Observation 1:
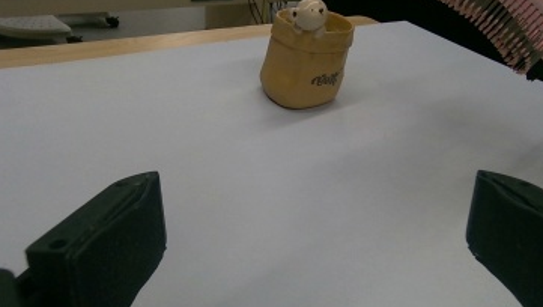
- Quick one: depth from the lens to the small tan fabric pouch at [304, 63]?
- Its depth is about 29.7 cm.
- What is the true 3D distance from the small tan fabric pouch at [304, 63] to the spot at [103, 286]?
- That's roughly 26.3 cm.
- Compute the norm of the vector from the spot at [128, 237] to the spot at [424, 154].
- Somewhere around 28.4 cm.
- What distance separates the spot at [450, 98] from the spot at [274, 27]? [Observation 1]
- About 24.3 cm, straight-line.
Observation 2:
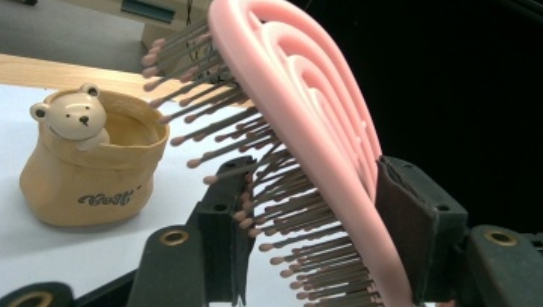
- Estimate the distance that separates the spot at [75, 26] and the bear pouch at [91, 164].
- About 192.3 cm.
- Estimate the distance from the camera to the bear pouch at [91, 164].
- 20.4 cm or so.
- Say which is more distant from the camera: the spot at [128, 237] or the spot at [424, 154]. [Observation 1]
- It would be the spot at [424, 154].
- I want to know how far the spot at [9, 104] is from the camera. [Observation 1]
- That's 27.8 cm.
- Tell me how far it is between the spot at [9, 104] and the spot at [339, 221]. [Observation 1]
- 28.4 cm or so.
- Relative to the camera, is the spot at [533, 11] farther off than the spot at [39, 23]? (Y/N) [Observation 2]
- N.
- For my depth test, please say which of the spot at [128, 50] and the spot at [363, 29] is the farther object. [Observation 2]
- The spot at [128, 50] sits farther back.
